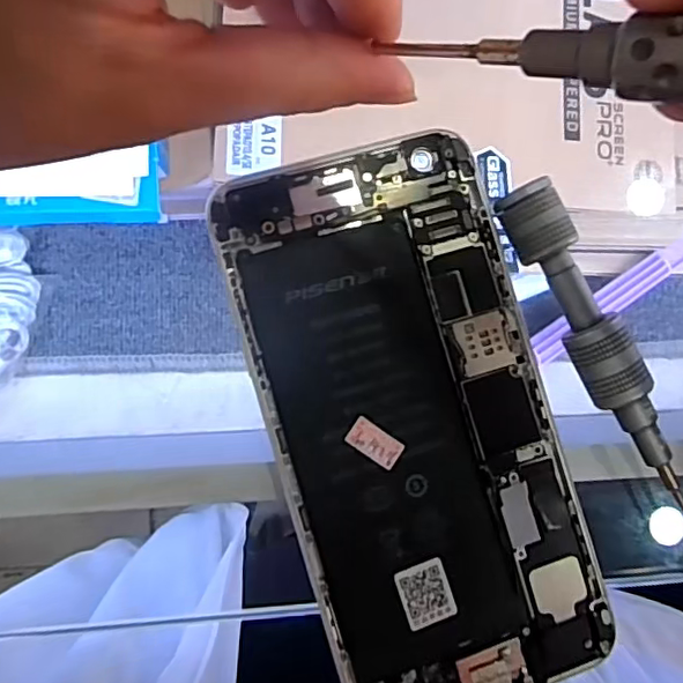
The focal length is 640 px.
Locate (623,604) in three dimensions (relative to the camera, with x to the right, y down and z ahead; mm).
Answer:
(210, 196, 471)

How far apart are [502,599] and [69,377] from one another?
359mm

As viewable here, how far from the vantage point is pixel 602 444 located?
196 mm

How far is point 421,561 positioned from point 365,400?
4.7 centimetres

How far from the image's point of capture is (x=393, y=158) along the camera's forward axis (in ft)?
0.592

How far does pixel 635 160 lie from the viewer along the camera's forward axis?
1.248 ft

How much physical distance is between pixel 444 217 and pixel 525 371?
1.98 inches

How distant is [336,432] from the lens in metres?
0.175

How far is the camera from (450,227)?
0.182 meters

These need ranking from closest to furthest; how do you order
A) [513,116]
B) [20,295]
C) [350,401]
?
[350,401] → [513,116] → [20,295]

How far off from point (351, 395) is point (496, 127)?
0.261 m

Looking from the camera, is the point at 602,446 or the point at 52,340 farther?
the point at 52,340

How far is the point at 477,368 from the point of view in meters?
0.180

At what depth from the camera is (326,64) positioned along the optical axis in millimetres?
113

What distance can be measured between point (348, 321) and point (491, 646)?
0.323 feet

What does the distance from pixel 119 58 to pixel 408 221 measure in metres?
0.101

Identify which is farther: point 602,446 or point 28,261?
point 28,261

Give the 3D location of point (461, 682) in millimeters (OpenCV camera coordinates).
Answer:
(33, 94, 178)

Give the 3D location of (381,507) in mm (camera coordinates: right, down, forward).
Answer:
(11, 45, 176)

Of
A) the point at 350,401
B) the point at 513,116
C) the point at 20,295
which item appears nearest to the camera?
the point at 350,401

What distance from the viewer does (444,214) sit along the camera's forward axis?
0.598 ft

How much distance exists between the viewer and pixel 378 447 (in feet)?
0.581

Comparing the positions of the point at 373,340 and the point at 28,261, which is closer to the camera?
the point at 373,340
